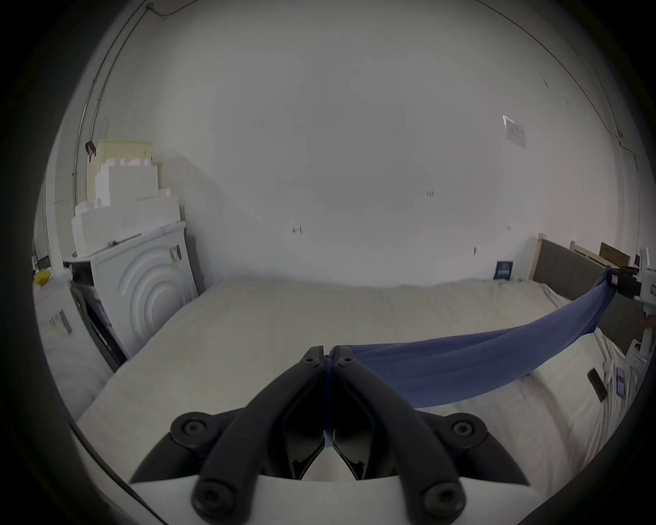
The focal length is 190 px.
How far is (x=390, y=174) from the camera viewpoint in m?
0.812

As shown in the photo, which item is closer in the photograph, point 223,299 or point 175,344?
point 175,344

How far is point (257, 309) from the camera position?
27.91 inches

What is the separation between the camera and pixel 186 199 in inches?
34.85

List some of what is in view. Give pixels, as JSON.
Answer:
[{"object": "shirt", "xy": [462, 359]}, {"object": "cloth", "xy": [329, 359]}]

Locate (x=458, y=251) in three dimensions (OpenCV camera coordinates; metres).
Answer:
(0.718, -0.068, 0.915)

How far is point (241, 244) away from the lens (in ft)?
3.164

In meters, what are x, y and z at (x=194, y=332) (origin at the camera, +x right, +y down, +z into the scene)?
(-0.459, 0.239, 0.537)

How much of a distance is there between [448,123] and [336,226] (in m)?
0.807

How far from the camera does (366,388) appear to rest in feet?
0.220

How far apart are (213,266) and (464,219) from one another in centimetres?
143.4

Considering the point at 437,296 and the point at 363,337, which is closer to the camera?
the point at 363,337

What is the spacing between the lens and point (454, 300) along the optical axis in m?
0.754

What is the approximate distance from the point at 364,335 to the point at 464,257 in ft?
2.572

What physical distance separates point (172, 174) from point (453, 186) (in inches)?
61.74

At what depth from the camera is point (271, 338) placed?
56.2 cm

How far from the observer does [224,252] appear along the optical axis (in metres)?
0.984

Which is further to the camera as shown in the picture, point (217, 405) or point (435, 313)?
point (435, 313)
